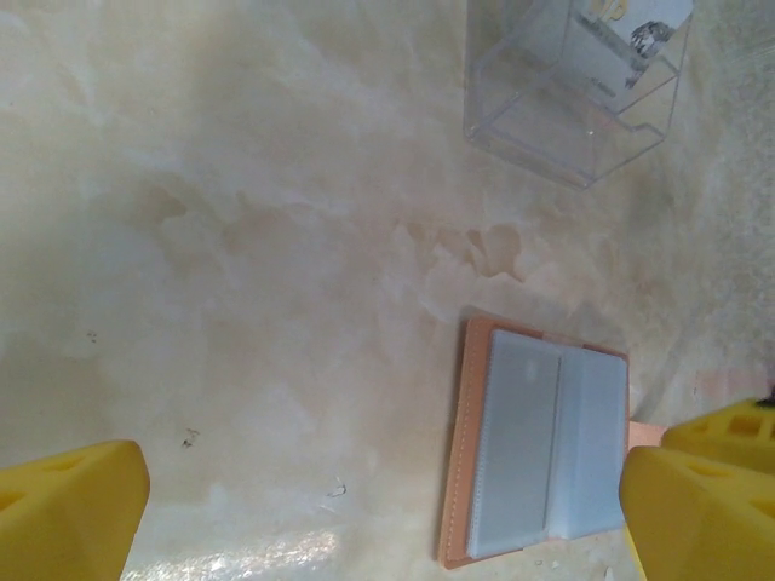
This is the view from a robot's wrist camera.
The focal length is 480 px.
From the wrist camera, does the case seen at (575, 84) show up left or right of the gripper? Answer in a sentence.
From the hand's current position, the case seen at (575, 84) is to the right.
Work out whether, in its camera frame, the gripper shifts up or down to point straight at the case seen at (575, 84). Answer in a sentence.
In my own camera frame, to point at the case seen at (575, 84) I have to go up.
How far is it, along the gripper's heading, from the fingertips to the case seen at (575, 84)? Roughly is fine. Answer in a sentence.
In the pointing direction, the distance still to close between the jaws and the case seen at (575, 84) is 7 inches.
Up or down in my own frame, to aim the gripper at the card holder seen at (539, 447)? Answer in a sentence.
In the end effector's frame, the vertical direction toward the card holder seen at (539, 447) is down.
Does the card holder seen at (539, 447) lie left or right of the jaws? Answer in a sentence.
In the photo, the card holder seen at (539, 447) is found to the right of the gripper.
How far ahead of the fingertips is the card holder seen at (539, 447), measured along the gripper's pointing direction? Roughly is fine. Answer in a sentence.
Projected onto the approach axis, the distance from the fingertips to the card holder seen at (539, 447) comes to 4 inches.
